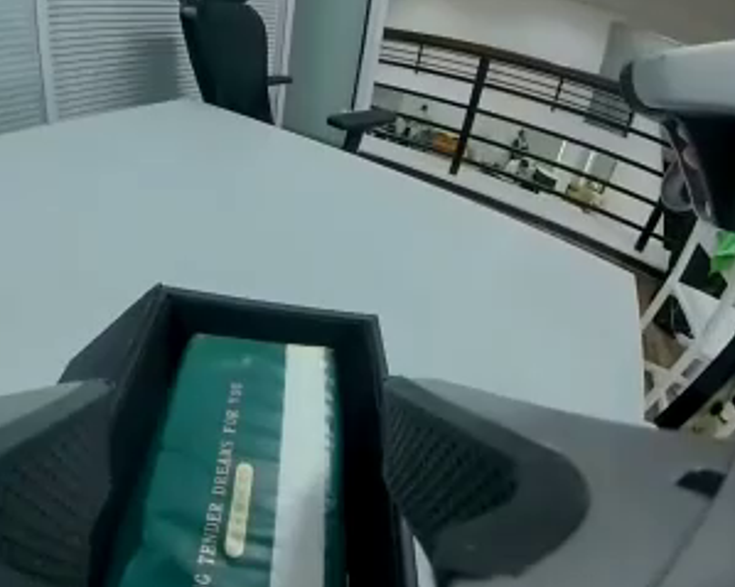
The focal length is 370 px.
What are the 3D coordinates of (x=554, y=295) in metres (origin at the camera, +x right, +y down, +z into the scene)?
(0.217, 0.008, 0.442)

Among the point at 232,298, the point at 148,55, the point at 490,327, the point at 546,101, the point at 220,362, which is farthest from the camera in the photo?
the point at 546,101

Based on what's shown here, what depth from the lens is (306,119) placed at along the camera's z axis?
2261 mm

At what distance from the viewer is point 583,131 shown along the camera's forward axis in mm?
2369

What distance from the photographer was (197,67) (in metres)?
0.927

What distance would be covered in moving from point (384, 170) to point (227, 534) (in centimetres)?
59.0

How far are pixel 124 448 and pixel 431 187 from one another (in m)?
0.571

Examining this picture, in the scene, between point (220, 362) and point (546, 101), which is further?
point (546, 101)

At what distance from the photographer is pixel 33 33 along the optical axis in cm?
51.1

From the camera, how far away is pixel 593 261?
1.770 ft

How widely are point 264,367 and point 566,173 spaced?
2.965 m

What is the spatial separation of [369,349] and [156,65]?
48.03 inches

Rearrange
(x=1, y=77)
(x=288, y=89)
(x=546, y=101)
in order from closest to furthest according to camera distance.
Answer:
(x=1, y=77) < (x=288, y=89) < (x=546, y=101)

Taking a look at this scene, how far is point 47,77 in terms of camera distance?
60.8 centimetres

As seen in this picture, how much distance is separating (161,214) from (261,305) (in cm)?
27.3

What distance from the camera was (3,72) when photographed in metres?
0.501

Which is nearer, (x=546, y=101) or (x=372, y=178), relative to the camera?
(x=372, y=178)

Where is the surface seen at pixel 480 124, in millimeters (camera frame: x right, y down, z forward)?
(835, -1130, 2463)

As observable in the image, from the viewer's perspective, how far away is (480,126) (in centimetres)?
246.5

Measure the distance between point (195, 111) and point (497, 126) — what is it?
7.632 ft

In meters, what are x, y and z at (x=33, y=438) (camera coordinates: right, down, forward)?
(-0.057, 0.031, 0.050)

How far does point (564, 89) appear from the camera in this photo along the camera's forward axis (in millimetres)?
2276

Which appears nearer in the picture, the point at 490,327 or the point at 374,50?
the point at 490,327
